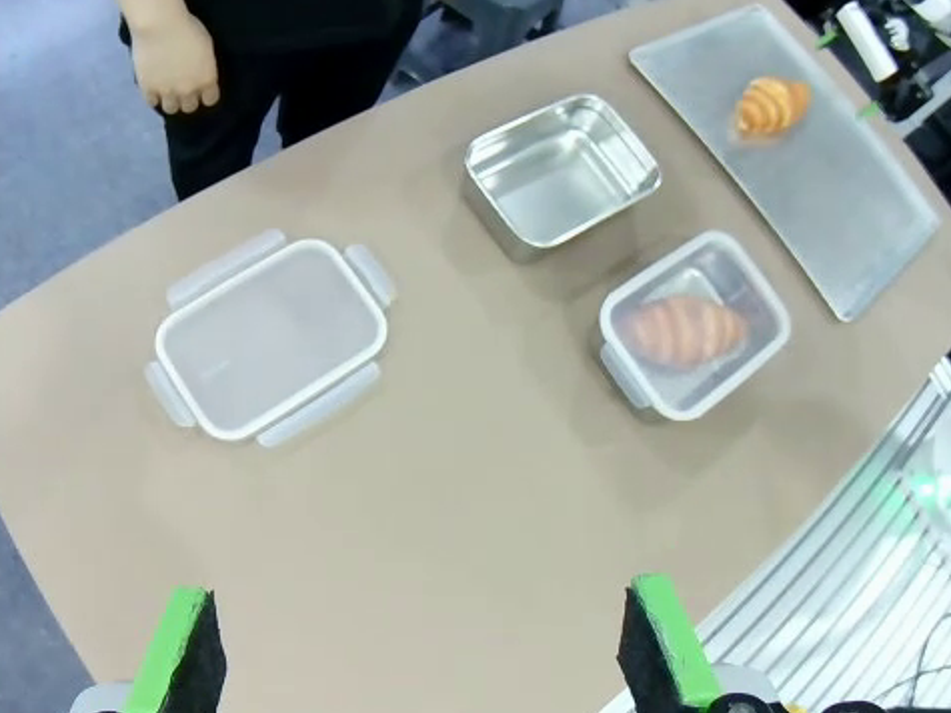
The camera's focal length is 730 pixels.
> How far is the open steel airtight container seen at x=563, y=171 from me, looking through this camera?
0.724 meters.
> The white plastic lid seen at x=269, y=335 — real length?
0.186 meters.
